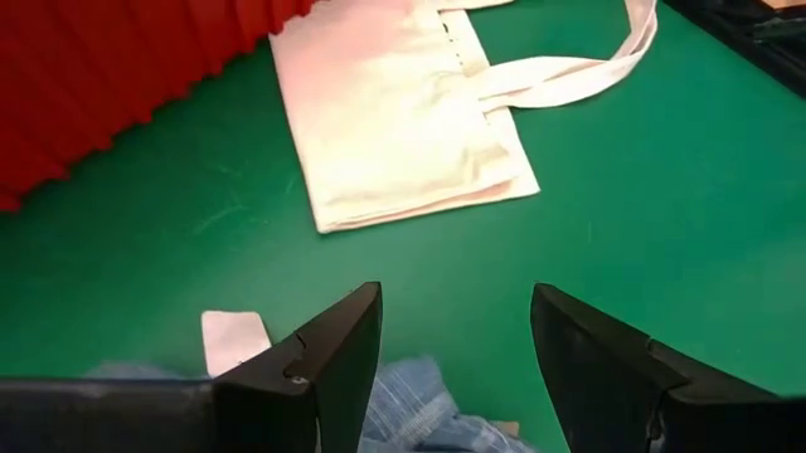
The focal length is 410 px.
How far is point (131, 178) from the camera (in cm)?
28.2
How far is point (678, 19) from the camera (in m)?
0.443
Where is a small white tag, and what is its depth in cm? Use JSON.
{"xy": [233, 331], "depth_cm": 25.0}
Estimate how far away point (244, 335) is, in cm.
25.0
